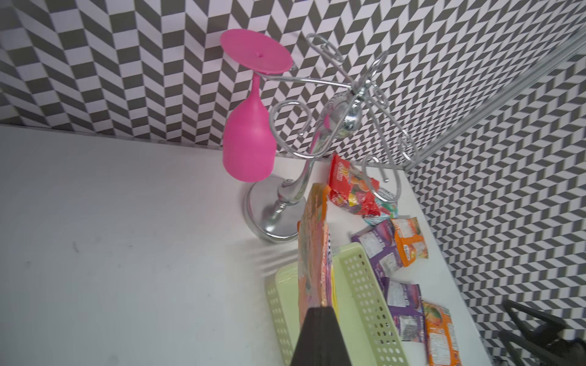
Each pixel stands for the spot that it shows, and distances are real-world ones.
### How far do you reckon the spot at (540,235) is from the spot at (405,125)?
Around 48.3 cm.

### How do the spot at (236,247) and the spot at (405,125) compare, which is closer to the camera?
The spot at (236,247).

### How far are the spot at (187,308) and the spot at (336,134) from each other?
Around 33.6 cm.

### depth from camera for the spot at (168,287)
Around 32.2 cm.

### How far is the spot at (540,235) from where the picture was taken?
Around 58.8 cm.

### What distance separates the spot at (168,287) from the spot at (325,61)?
Around 44.1 cm.

